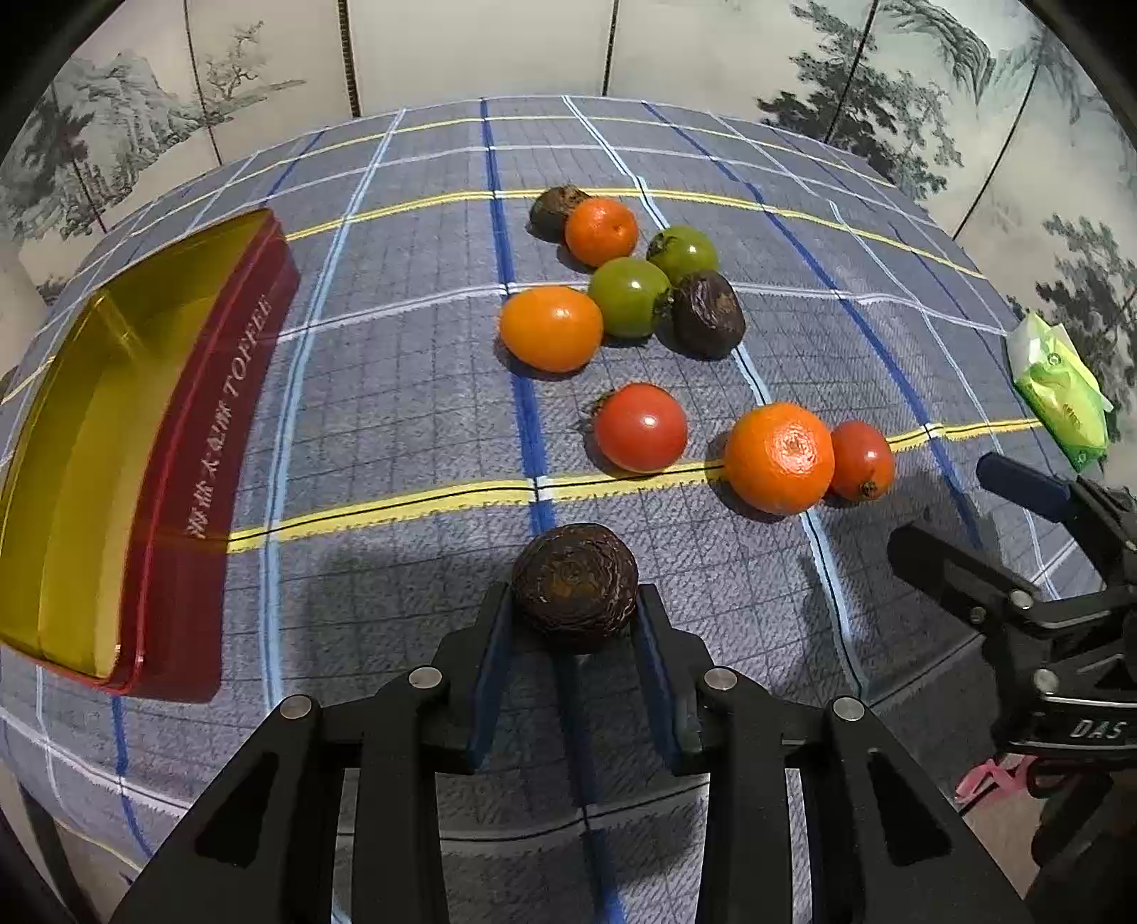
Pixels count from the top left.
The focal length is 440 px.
estimated width of the red tomato seen at 642,427 (millimetres): 32
the orange tomato seen at 551,329 camera distance (millimetres): 150
estimated width of the dark brown wrinkled fruit seen at 574,587 (millimetres): 32
front-most of the tabletop seen at 818,235, the red tomato seen at 642,427: red tomato
